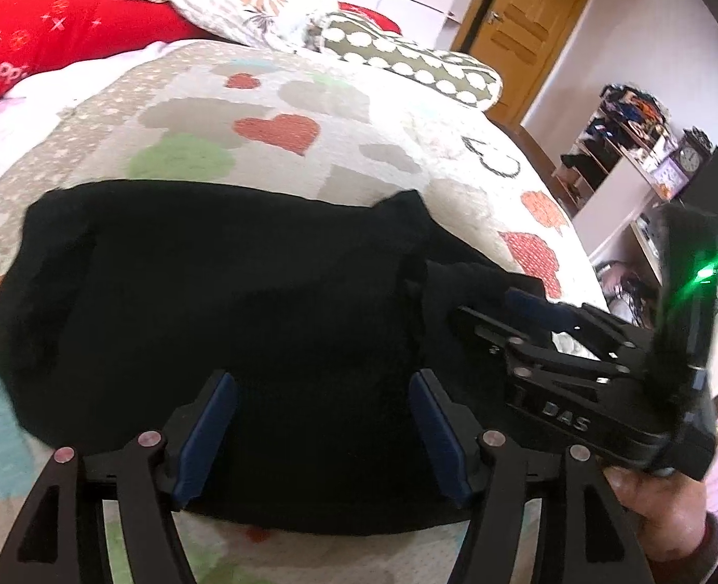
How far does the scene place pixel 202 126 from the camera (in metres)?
0.268

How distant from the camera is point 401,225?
23.3 cm

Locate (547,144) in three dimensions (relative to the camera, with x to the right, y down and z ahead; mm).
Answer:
(1710, -1281, 2273)

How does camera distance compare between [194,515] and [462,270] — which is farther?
[462,270]

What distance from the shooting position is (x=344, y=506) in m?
0.122

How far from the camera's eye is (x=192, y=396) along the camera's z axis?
123 millimetres

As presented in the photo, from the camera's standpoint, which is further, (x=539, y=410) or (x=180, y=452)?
(x=539, y=410)

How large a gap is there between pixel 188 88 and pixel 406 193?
1.023 feet

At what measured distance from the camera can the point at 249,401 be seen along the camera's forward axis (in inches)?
5.28

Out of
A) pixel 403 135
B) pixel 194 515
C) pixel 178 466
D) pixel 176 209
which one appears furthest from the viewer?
pixel 403 135

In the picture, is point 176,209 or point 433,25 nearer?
point 176,209

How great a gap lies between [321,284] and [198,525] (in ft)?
0.478

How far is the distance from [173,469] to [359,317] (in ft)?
0.440

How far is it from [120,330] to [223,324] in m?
0.053

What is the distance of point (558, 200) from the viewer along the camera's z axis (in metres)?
1.872

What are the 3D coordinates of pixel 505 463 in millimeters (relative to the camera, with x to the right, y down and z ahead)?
(37, 42, 66)

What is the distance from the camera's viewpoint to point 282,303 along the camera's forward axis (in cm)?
16.8

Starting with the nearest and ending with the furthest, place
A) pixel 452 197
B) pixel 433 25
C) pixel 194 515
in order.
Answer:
pixel 194 515 < pixel 452 197 < pixel 433 25

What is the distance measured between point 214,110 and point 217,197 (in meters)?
0.197

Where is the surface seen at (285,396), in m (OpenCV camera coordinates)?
(-0.033, 0.049, 0.142)

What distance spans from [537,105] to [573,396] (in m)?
3.345

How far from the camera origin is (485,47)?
193.2 centimetres

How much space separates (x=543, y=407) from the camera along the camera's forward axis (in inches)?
4.41
